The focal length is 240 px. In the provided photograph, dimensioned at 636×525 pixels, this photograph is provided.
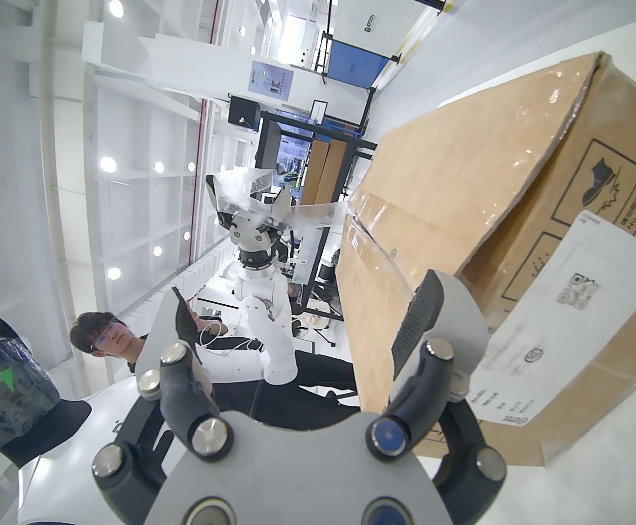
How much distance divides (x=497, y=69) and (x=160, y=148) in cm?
502.5

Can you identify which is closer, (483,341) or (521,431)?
(483,341)

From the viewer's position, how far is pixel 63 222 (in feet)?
10.138

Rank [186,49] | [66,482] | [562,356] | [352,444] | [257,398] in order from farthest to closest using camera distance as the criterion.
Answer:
1. [186,49]
2. [257,398]
3. [66,482]
4. [562,356]
5. [352,444]

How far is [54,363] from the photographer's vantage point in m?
3.055

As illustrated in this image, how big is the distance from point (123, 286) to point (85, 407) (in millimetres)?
4652

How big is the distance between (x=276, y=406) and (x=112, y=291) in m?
4.355

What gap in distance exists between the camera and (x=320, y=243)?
1012 mm

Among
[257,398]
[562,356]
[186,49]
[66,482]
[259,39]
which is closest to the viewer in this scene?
[562,356]

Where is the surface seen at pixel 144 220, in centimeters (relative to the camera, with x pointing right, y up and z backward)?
(-302.9, 85.3, -427.6)

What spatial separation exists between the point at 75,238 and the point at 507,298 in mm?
4512

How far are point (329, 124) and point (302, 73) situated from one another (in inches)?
32.93

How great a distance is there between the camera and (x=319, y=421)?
879 millimetres

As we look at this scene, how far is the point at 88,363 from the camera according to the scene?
3112 millimetres

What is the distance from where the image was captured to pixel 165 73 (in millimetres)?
3390

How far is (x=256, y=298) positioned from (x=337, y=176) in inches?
24.65

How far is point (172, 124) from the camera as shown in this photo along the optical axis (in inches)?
174.67

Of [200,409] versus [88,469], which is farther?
[88,469]

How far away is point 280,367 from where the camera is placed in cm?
64.1

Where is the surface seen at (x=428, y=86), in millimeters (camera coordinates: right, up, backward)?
(1036, 1625, -2025)

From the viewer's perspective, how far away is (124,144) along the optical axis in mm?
3611

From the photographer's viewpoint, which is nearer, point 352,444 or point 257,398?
point 352,444

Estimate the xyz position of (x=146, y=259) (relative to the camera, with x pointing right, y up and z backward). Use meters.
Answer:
(-3.116, 0.159, -4.502)
